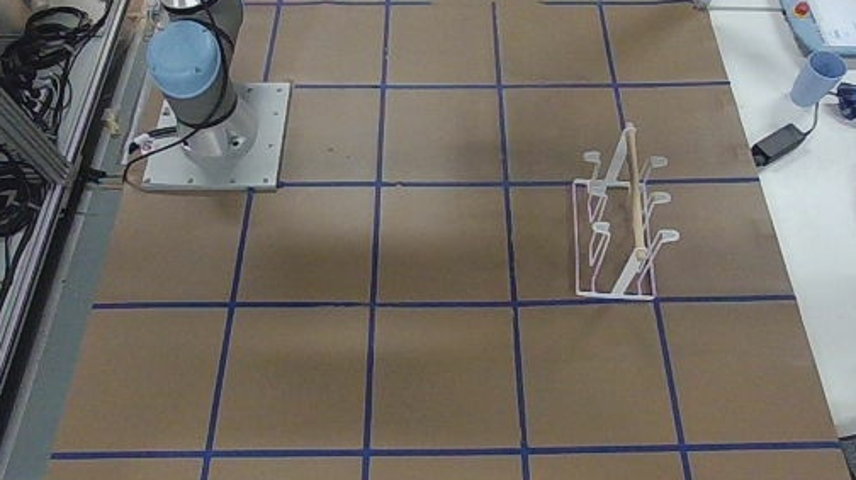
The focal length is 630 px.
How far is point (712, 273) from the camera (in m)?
1.083
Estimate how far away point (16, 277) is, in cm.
179.3
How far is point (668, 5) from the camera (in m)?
1.403
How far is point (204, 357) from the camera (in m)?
1.020
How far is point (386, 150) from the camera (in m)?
1.219
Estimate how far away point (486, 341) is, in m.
1.028
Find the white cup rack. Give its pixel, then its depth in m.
(617, 245), 1.107 m
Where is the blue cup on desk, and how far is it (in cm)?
(824, 68), 131.2 cm
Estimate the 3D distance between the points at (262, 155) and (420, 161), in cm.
30.3
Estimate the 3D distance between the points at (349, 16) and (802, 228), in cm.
103.6
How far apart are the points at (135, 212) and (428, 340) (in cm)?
59.3
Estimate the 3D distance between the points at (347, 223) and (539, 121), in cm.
43.4
